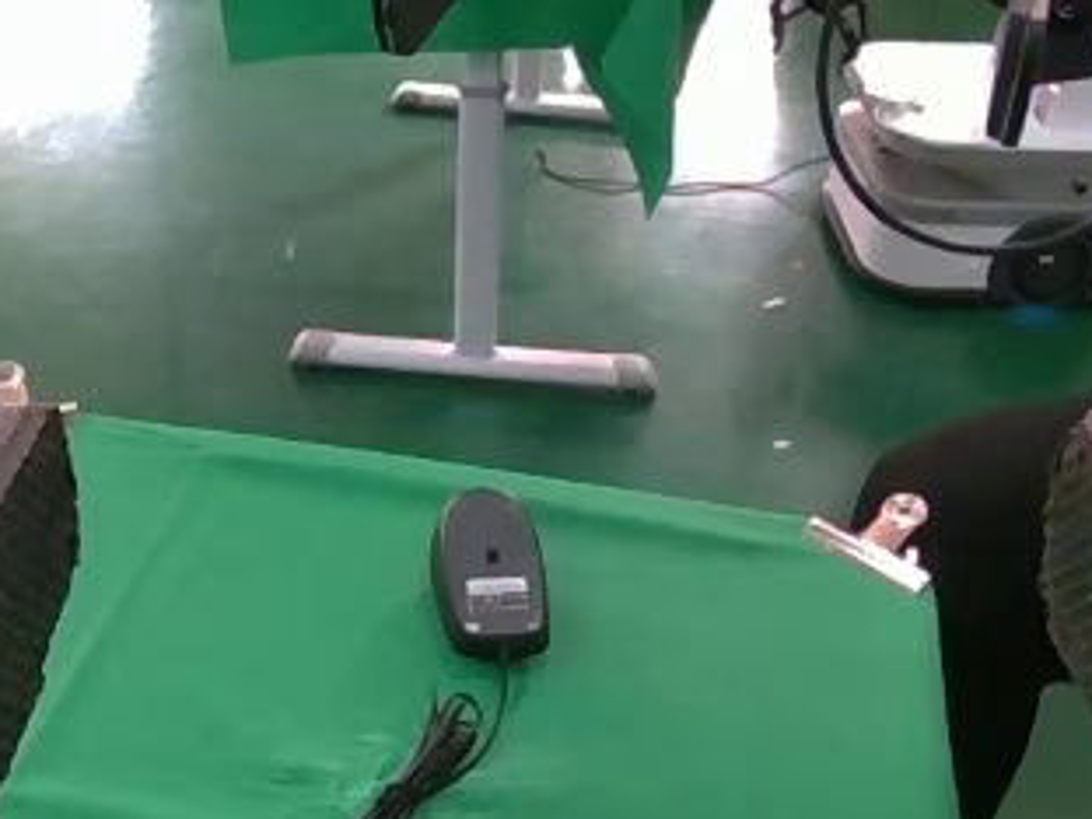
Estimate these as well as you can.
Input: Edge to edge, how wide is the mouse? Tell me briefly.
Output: Width-wise, the mouse comes in at 2.4 inches.
